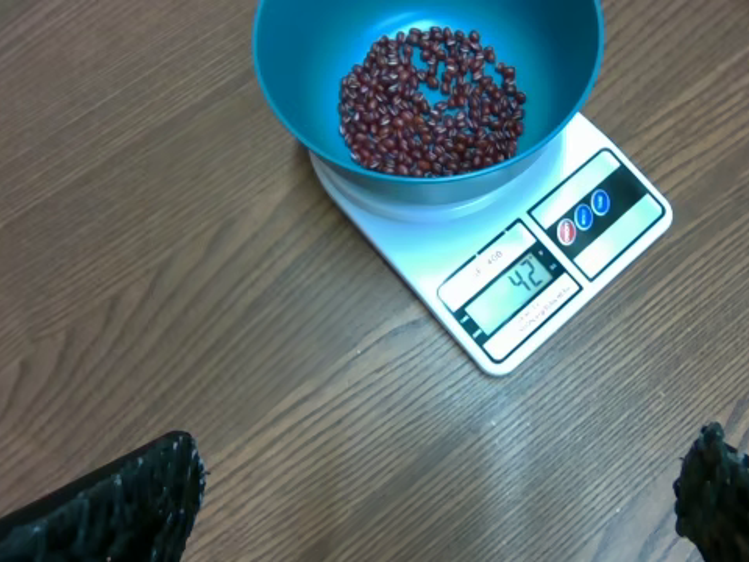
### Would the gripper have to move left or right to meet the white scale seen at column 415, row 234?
From what I can see, left.

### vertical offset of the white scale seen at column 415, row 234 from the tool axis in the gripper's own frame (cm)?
It's 3.2 cm down in the gripper's frame.

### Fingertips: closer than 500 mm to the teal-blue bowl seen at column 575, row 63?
yes

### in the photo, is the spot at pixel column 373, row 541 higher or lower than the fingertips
In the photo, the spot at pixel column 373, row 541 appears lower than the fingertips.

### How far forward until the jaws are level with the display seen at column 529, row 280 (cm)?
Something like 19.0 cm.

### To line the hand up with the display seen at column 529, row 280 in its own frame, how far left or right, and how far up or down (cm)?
Shift 4.6 cm right and 5.4 cm down.

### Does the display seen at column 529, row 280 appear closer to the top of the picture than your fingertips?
Yes.

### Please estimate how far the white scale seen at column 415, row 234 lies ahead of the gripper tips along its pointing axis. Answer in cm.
About 20.5 cm.

